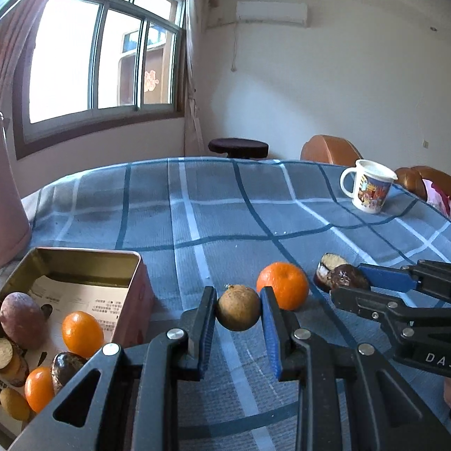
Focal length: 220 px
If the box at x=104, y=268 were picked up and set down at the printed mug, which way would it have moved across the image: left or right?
right
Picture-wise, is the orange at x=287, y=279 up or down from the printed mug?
down
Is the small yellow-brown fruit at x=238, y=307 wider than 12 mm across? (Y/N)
Y
